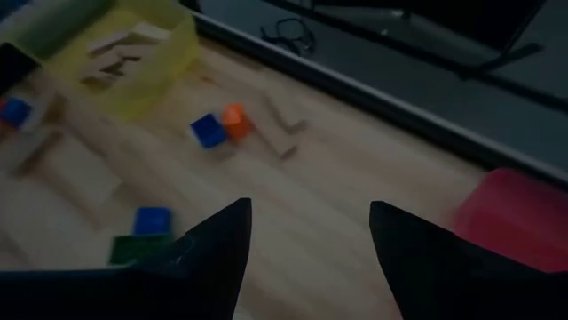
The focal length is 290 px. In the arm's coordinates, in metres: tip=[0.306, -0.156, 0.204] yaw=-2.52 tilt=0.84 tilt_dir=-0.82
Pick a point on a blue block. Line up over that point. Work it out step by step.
Blue block: at (153, 221)
Spot straight below the gripper: (325, 272)
Error right in the image ≈ -0.190 m
Error up in the image ≈ 0.052 m
Image right, in the arm's axes = (cos(yaw), sin(yaw)) = (cos(-2.52), sin(-2.52)) = (-0.813, -0.582)
Image up, in the arm's axes = (-sin(yaw), cos(yaw)) = (0.582, -0.813)
Move = error right × image right + error up × image up = -0.190 × (-0.813, -0.582) + 0.052 × (0.582, -0.813) = (0.185, 0.068) m
Target = tip + move = (0.306, -0.156) + (0.185, 0.068) = (0.491, -0.088) m
Distance to move = √(0.185² + 0.068²) = 0.197 m
Lined up to begin with (within 0.02 m)? 0.197 ≥ 0.02, so no
